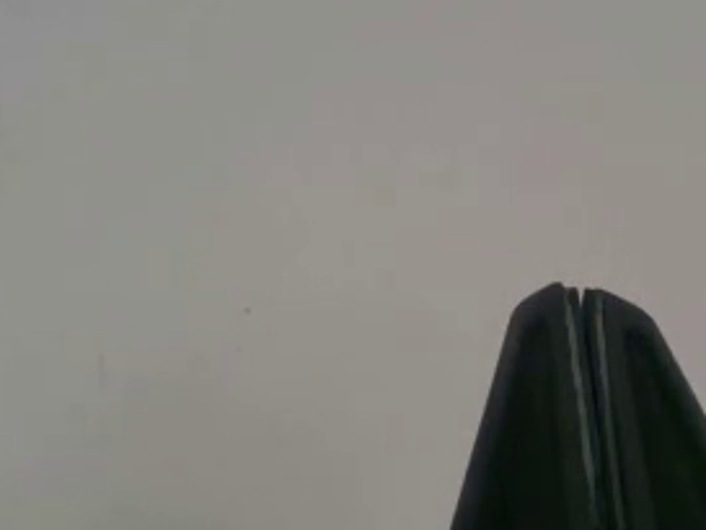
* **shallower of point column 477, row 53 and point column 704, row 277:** point column 704, row 277
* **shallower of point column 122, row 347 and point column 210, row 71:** point column 122, row 347
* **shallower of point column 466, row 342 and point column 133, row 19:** point column 466, row 342
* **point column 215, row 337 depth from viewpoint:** 42.8 centimetres
